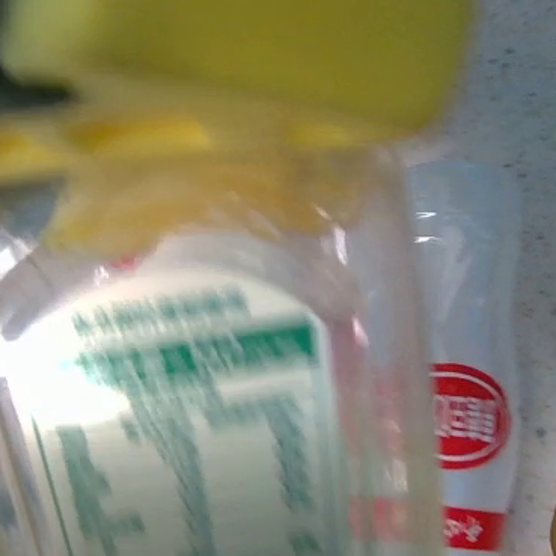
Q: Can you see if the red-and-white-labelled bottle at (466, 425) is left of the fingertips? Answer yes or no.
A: no
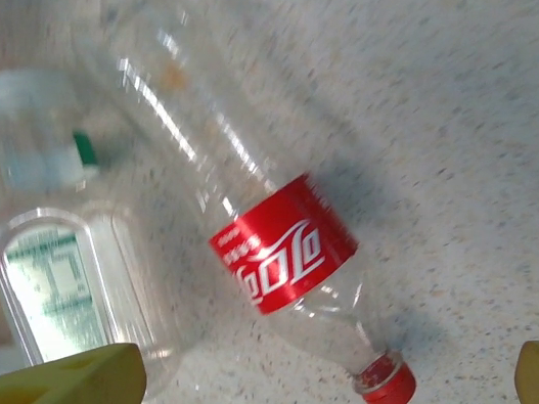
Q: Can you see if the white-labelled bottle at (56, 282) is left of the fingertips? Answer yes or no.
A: yes
